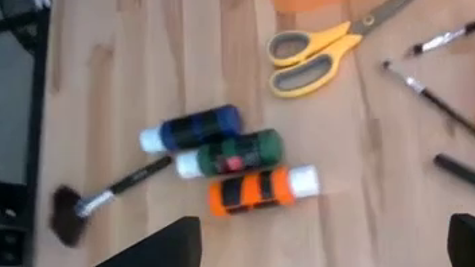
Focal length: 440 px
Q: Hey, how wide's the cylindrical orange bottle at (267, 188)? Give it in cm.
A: 3 cm.
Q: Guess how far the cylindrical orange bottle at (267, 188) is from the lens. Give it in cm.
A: 39 cm.
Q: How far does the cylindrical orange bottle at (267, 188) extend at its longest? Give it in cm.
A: 10 cm.
